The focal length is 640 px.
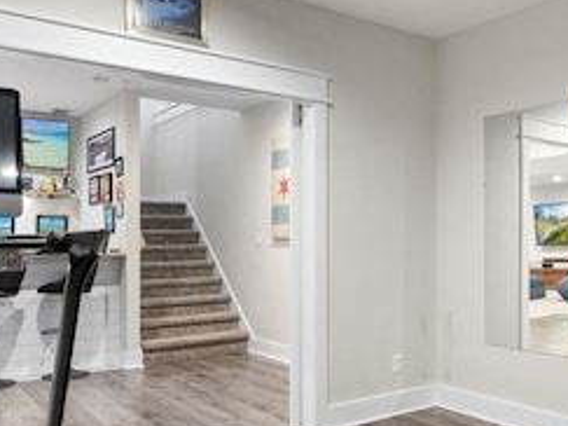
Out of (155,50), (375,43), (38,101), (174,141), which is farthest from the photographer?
(174,141)

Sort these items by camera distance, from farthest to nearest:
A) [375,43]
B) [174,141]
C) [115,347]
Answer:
[174,141], [115,347], [375,43]

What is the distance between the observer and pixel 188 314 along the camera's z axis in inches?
290

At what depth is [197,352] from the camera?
6.99 metres

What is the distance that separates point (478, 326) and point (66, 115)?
6.05 meters

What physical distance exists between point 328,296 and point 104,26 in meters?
1.96

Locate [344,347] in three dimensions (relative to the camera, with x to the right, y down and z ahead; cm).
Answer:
(43, 91, 421)

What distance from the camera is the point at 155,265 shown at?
789 centimetres

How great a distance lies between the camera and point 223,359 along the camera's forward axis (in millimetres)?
6821

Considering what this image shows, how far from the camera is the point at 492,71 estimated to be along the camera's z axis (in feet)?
14.0

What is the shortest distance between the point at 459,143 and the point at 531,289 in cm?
117

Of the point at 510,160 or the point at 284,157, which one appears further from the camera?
the point at 284,157

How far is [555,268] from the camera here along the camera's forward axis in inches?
169

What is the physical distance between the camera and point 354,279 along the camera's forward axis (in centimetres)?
428

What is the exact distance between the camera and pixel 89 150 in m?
8.08

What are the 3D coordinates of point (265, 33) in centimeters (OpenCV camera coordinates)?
(-6, -104, 401)

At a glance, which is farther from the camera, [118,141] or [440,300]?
[118,141]

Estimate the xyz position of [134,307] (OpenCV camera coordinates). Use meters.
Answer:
(-1.39, 0.96, 6.60)

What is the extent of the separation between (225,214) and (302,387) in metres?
4.08

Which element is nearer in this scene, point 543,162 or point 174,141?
point 543,162

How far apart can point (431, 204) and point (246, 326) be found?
133 inches

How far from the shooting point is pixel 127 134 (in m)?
6.88

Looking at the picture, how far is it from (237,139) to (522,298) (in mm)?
4486
